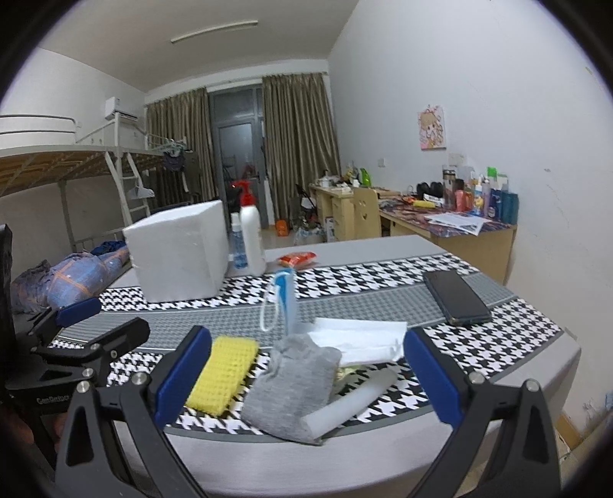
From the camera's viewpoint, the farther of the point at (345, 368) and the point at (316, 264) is the point at (316, 264).
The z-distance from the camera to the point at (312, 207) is 3.24 metres.
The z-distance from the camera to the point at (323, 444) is 0.16 metres.
